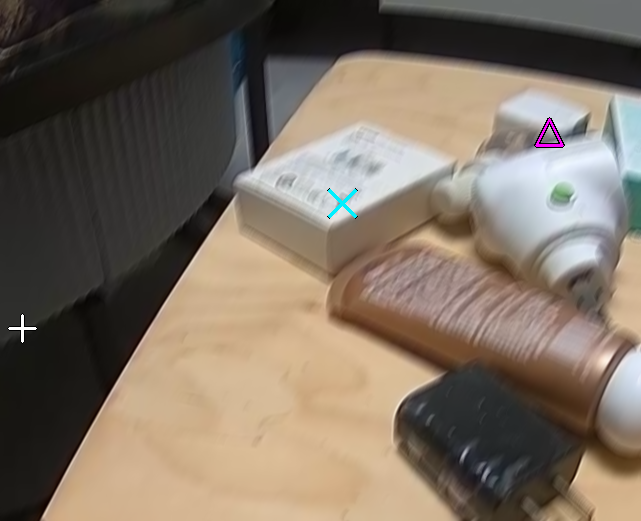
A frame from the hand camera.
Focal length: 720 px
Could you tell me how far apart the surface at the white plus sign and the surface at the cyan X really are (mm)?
313 millimeters.
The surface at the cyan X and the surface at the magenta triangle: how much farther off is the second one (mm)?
63 millimeters.
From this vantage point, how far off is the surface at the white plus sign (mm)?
491 millimeters.
